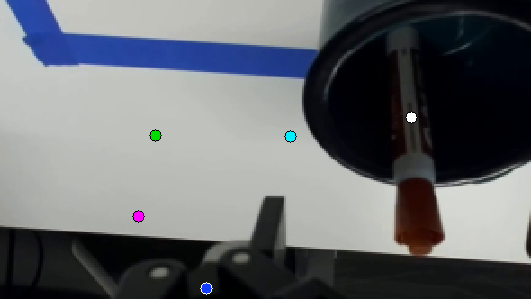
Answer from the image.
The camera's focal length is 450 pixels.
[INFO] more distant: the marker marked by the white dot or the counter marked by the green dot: the counter
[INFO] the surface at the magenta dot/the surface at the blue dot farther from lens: the surface at the magenta dot
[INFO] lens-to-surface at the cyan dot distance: 32.8 centimeters
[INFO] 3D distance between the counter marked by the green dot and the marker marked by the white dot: 22.2 centimeters
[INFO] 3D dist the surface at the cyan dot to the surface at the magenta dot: 20.2 centimeters
